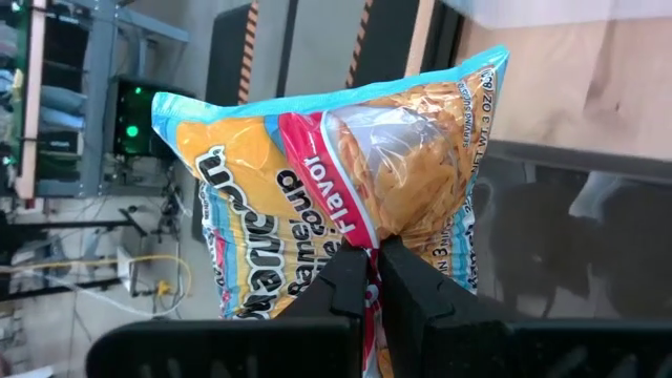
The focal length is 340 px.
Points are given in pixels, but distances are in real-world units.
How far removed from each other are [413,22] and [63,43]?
2.081m

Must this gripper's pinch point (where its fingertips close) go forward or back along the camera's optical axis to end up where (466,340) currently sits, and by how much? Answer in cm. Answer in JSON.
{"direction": "back", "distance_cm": 6.4}

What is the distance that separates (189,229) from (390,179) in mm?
2038

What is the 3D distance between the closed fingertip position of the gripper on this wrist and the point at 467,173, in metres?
0.041

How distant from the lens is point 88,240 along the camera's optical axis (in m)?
2.327

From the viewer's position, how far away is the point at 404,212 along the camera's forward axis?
104 millimetres

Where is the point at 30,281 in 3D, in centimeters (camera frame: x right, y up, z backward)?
(-174.6, -50.8, -190.7)

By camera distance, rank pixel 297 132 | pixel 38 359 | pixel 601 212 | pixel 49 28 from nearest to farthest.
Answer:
pixel 297 132 → pixel 601 212 → pixel 49 28 → pixel 38 359

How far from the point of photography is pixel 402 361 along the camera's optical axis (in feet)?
0.245

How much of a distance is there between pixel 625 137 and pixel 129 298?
258.2 centimetres

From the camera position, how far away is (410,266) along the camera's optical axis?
81mm

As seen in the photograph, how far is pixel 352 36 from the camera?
4.831ft

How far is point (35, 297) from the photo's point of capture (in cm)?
195.2

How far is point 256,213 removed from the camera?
12.0 centimetres

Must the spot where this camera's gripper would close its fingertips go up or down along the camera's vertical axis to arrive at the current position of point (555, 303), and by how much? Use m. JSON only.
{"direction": "down", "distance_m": 0.055}

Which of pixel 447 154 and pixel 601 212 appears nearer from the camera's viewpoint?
pixel 447 154

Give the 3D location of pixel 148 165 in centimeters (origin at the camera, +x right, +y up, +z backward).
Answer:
(-109.8, 15.6, -195.1)

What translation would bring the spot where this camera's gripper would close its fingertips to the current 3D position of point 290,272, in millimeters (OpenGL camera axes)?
(-28, -10, -13)

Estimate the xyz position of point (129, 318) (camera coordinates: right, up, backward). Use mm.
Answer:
(-1327, -802, -2136)

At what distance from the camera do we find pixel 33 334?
326.2 cm

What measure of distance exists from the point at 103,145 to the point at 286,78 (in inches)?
39.54

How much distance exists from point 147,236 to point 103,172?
1.562ft

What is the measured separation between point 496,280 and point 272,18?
1992mm

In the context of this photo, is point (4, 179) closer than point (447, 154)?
No

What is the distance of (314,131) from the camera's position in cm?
10.5

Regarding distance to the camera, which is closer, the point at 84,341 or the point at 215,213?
the point at 215,213

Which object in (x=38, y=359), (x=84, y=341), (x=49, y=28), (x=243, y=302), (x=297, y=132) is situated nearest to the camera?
(x=297, y=132)
